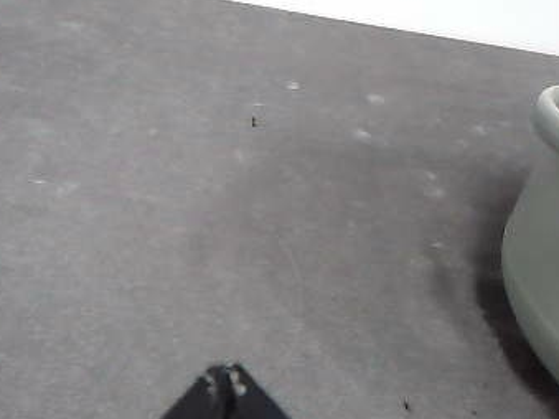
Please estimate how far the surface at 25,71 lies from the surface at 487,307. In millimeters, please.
~348 millimeters.

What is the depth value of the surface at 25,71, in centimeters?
~52.2 centimeters.

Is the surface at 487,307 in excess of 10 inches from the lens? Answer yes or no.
Yes.

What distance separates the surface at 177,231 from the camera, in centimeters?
~38.5 centimeters.

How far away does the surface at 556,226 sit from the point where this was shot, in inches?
~12.4 inches.

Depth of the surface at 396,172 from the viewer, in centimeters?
~49.3 centimeters.

